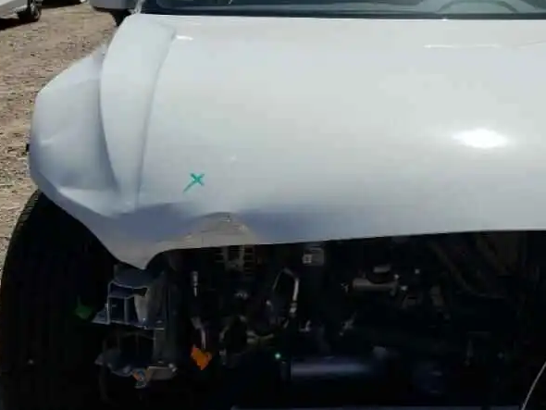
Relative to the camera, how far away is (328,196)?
2298mm

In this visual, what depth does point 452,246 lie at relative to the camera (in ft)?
8.13

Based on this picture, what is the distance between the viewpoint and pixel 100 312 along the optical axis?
2520 millimetres

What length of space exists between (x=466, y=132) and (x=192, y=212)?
74cm

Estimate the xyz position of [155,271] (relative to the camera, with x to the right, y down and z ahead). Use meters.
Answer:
(-0.28, 0.16, 2.41)

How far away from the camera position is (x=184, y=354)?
2494mm

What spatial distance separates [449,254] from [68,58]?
9.68m

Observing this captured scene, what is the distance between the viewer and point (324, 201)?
2290 mm

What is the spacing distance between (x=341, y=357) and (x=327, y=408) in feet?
0.41

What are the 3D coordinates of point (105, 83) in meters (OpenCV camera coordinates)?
(-0.48, -0.35, 2.88)

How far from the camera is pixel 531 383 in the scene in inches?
95.6

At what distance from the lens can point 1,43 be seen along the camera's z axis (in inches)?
517

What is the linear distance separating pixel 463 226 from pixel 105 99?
1.11 m

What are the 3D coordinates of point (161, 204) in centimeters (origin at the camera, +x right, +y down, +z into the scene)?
(-26, 0, 233)

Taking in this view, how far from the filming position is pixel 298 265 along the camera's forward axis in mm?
2471

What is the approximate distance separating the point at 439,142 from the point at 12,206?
387 centimetres

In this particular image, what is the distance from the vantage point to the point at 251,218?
227 cm
